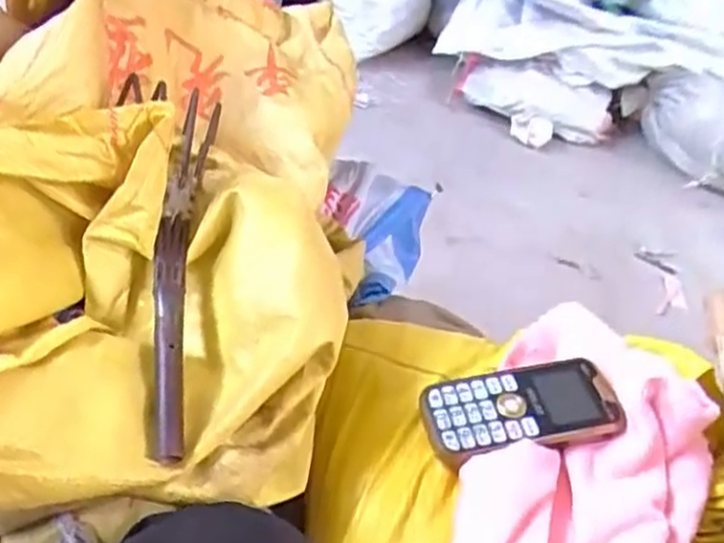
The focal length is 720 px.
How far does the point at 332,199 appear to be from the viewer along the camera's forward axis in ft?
2.561

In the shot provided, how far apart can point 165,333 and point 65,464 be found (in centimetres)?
10.0

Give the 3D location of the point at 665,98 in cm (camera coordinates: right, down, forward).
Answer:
(88.0, -50.3, 214.1)

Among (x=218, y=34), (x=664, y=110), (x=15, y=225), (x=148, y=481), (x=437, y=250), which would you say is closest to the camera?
(x=148, y=481)

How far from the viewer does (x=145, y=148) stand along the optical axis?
0.449 metres

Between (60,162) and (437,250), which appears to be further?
(437,250)

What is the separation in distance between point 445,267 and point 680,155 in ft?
3.779

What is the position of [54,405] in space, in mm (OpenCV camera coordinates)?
(-166, 73, 379)

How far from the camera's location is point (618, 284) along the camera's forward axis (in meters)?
1.599

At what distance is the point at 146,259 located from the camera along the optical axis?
0.467 meters

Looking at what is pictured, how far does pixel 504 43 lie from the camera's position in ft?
6.948

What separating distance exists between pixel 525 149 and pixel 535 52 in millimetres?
408

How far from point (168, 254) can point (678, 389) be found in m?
0.337

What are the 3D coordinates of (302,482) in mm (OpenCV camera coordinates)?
(-37, 132, 446)

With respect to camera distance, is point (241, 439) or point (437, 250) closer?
point (241, 439)

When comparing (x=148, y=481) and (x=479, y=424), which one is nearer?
(x=148, y=481)

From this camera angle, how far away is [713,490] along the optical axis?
0.472 m

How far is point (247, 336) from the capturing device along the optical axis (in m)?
0.445

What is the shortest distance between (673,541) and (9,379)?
393 mm

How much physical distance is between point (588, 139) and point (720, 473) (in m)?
1.705

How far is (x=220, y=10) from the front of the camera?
26.90 inches

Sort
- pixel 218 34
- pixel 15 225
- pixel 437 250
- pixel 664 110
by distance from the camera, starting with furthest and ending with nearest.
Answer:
pixel 664 110
pixel 437 250
pixel 218 34
pixel 15 225

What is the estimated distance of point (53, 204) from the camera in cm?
46.6
